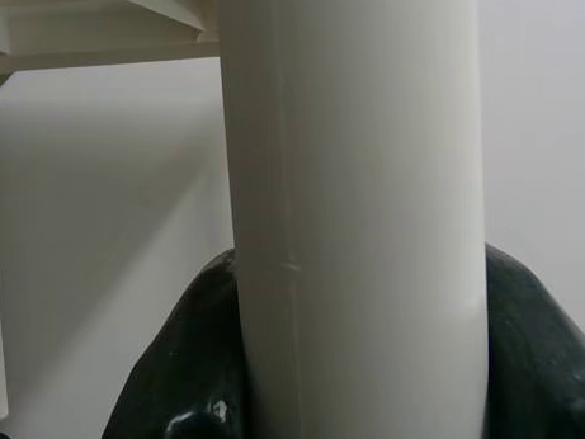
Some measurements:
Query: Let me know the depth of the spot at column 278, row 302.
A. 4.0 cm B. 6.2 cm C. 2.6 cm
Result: B
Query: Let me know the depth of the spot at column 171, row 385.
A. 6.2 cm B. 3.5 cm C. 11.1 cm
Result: A
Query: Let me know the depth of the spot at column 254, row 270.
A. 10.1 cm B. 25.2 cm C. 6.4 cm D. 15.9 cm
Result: C
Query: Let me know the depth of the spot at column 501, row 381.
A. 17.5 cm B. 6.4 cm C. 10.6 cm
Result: B
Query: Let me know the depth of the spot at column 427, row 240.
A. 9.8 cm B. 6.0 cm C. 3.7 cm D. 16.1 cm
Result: B
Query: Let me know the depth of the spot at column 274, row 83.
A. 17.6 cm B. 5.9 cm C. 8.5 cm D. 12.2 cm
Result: B
